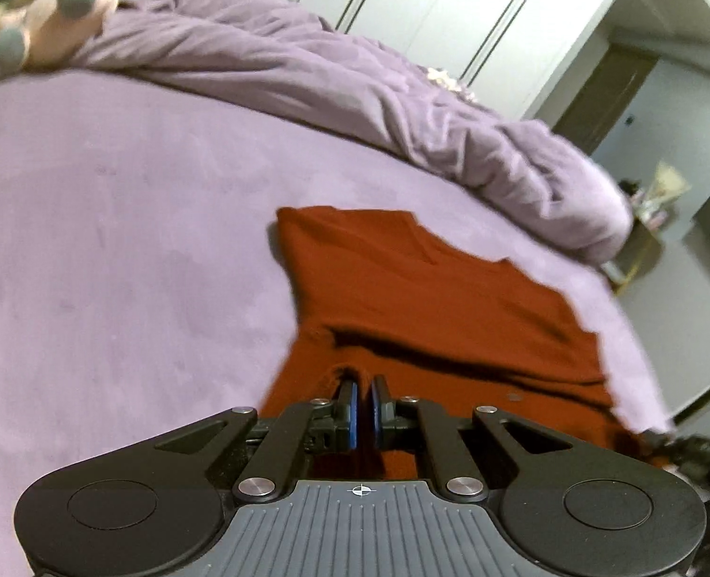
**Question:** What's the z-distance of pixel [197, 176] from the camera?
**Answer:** About 13.6 inches.

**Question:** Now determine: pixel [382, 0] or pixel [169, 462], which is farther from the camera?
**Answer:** The more distant is pixel [382, 0].

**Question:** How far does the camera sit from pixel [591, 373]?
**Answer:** I'd say 14.7 inches.

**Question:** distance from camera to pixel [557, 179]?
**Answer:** Close to 24.5 inches.

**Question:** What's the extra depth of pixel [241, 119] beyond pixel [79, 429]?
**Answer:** Just about 14.0 inches.

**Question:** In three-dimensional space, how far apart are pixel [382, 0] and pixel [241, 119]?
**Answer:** ~69.2 inches

